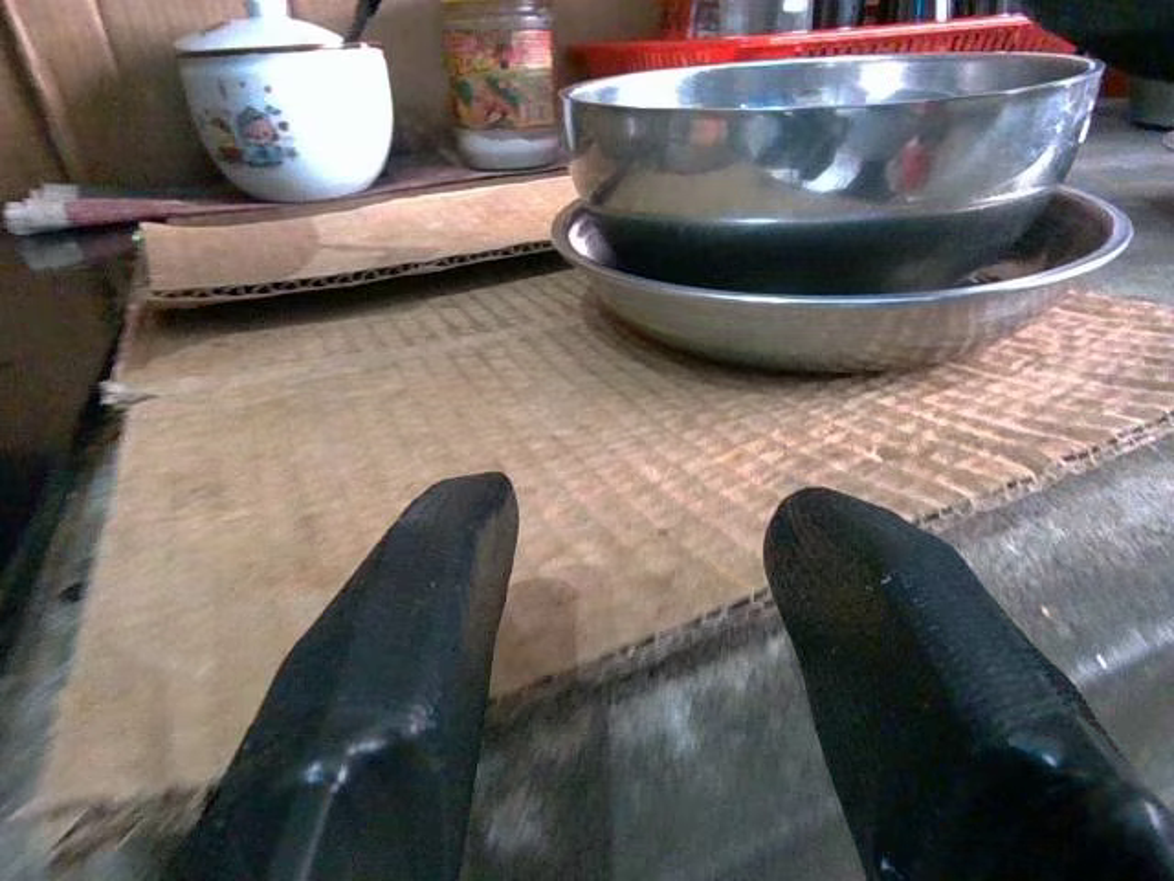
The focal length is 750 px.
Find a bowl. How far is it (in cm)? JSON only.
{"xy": [890, 169], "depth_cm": 16.5}
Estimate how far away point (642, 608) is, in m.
0.120
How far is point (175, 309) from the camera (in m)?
0.267
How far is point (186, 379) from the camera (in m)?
0.213
